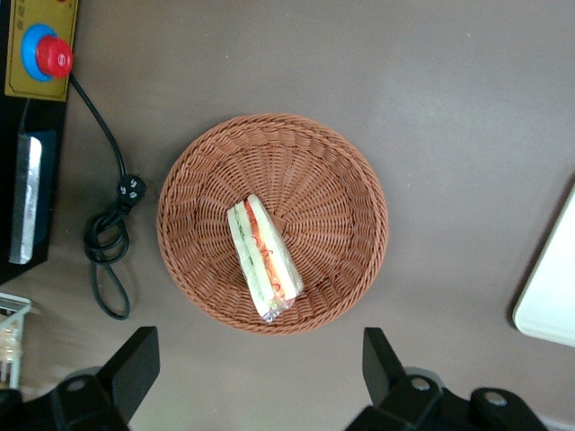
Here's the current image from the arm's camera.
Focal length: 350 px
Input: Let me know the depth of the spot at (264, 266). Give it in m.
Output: Roughly 0.406 m.
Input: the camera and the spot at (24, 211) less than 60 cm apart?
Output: yes
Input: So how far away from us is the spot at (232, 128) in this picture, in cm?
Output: That's 40.5 cm.
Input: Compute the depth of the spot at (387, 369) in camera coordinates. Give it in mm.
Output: It's 114 mm away.
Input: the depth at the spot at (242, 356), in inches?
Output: Around 21.8 in.
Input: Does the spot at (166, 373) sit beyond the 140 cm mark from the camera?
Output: no
